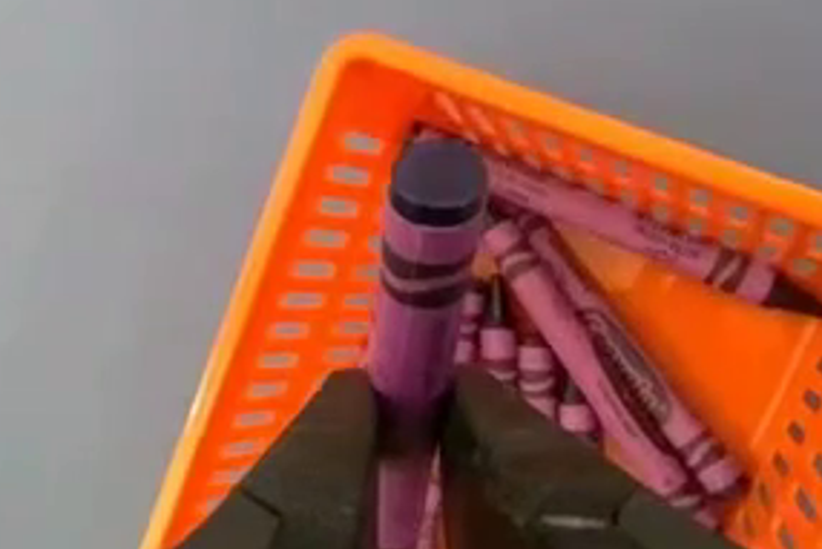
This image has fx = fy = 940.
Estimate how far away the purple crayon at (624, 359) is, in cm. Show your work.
True size ≈ 7.0 cm
Edges: (517, 224), (729, 492)
Apparent size = √((729 - 517)² + (492 - 224)²) = 342 px
Distance = focal length × true size / apparent size = 940 × 7.0 / 342 = 19.2 cm
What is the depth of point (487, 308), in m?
0.211
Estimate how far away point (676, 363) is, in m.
0.201
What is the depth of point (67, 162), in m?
0.274
